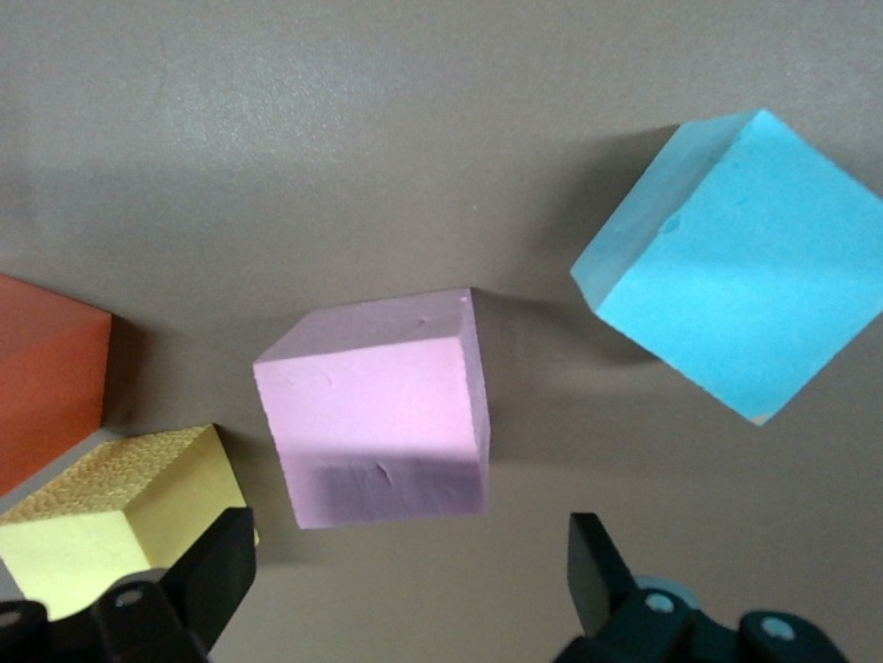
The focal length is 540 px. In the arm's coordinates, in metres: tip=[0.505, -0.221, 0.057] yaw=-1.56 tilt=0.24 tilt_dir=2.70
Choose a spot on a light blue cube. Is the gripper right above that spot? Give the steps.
Light blue cube: pixel (737, 263)
Going straight down, the gripper lands at: (415, 526)
Gap right in the picture: about 0.086 m
Gap up in the picture: about 0.084 m
Picture right, in the arm's axes = (cos(yaw), sin(yaw)) = (cos(-1.56), sin(-1.56)) = (0.011, -1.000)
Picture up, in the arm's axes = (-sin(yaw), cos(yaw)) = (1.000, 0.011)
Move = gap right * picture right + gap up * picture up = 0.086 * (0.011, -1.000) + 0.084 * (1.000, 0.011) = (0.085, -0.085) m
New position = tip + move = (0.505, -0.221) + (0.085, -0.085) = (0.590, -0.306) m
Distance to move = sqrt(0.085^2 + (-0.085)^2) = 0.120 m
Lined up (within 0.02 m)? 0.120 >= 0.02, so no
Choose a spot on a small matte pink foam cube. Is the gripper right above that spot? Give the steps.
Small matte pink foam cube: pixel (373, 387)
Going straight down, the gripper lands at: (415, 526)
Gap right in the picture: about -0.010 m
Gap up in the picture: about 0.047 m
Picture right, in the arm's axes = (cos(yaw), sin(yaw)) = (cos(-1.56), sin(-1.56)) = (0.011, -1.000)
Picture up, in the arm's axes = (-sin(yaw), cos(yaw)) = (1.000, 0.011)
Move = gap right * picture right + gap up * picture up = -0.010 * (0.011, -1.000) + 0.047 * (1.000, 0.011) = (0.047, 0.011) m
New position = tip + move = (0.505, -0.221) + (0.047, 0.011) = (0.552, -0.210) m
Distance to move = sqrt(0.047^2 + 0.011^2) = 0.048 m
Lined up (within 0.02 m)? 0.048 >= 0.02, so no
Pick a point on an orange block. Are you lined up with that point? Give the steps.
Orange block: pixel (53, 337)
Going straight down, the gripper lands at: (415, 526)
Gap right in the picture: about -0.138 m
Gap up in the picture: about 0.052 m
Picture right, in the arm's axes = (cos(yaw), sin(yaw)) = (cos(-1.56), sin(-1.56)) = (0.011, -1.000)
Picture up, in the arm's axes = (-sin(yaw), cos(yaw)) = (1.000, 0.011)
Move = gap right * picture right + gap up * picture up = -0.138 * (0.011, -1.000) + 0.052 * (1.000, 0.011) = (0.050, 0.139) m
New position = tip + move = (0.505, -0.221) + (0.050, 0.139) = (0.555, -0.082) m
Distance to move = sqrt(0.050^2 + 0.139^2) = 0.148 m
Lined up (within 0.02 m)? 0.148 >= 0.02, so no
